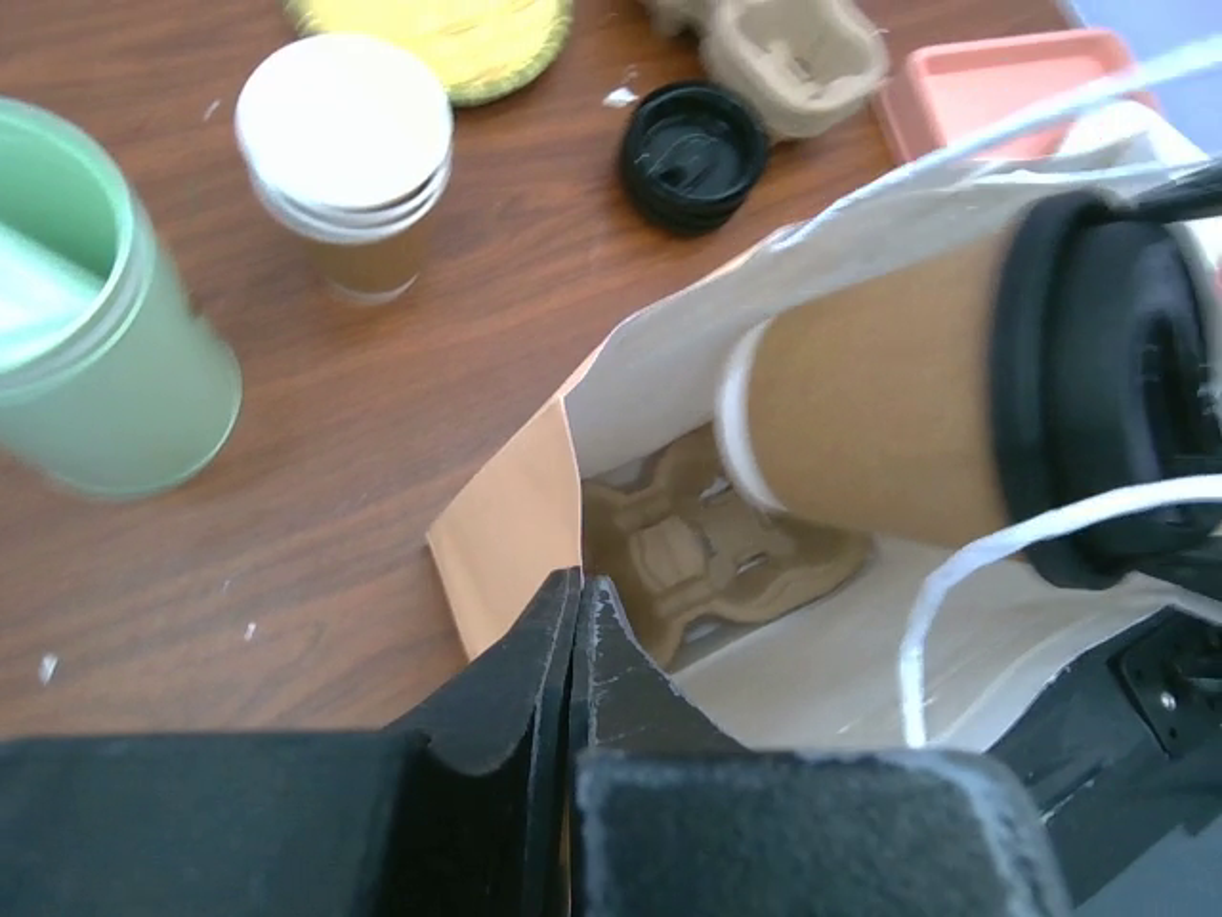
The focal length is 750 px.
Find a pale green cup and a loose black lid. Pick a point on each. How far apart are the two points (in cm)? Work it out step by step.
Pale green cup: pixel (86, 325), depth: about 24.8 cm
Loose black lid: pixel (692, 157), depth: about 47.4 cm
Offset in the image plane: about 27.0 cm
Depth offset = 47.4 - 24.8 = 22.6 cm
Straight-line distance = sqrt(offset in the image plane^2 + depth offset^2) = sqrt(27.0^2 + 22.6^2) = 35.2 cm
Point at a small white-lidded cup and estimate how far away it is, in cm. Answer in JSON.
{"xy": [348, 155], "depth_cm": 32.8}
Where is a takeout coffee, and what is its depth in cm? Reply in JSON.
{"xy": [879, 423], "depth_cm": 17.0}
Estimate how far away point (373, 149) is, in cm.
33.2
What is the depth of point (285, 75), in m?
0.329
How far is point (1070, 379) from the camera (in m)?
0.138
